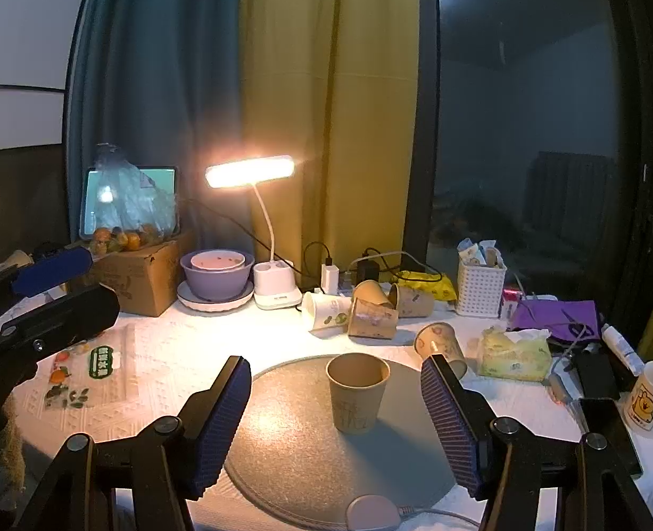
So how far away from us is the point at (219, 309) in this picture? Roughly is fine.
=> 64 centimeters
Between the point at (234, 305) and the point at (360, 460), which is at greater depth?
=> the point at (234, 305)
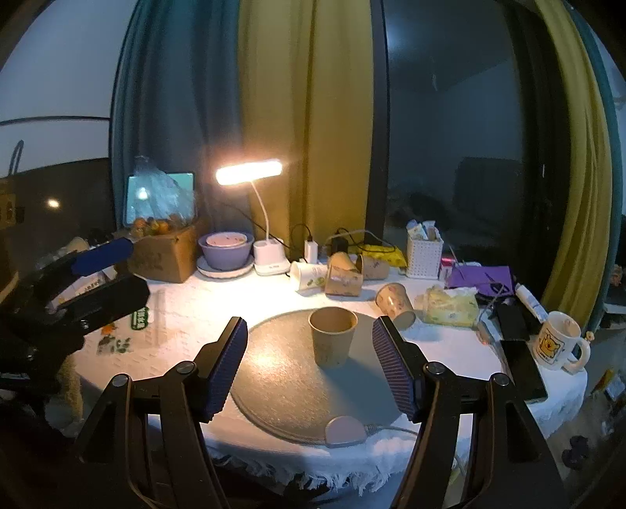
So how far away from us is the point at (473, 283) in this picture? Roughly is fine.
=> 54 centimeters
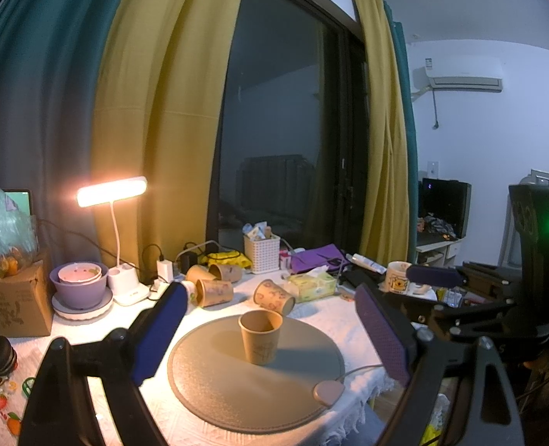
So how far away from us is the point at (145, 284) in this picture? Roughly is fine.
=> 60 centimeters
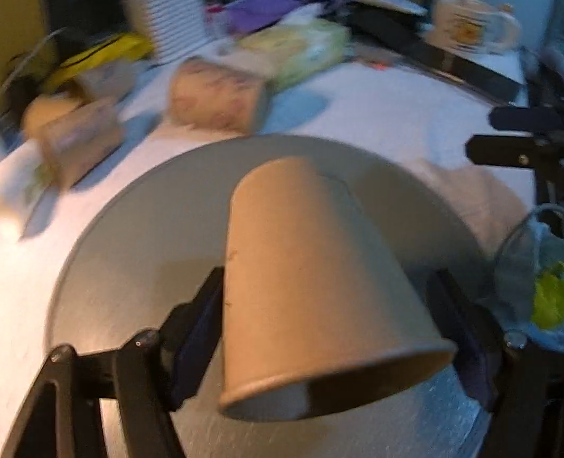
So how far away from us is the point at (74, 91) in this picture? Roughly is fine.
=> 32 centimeters
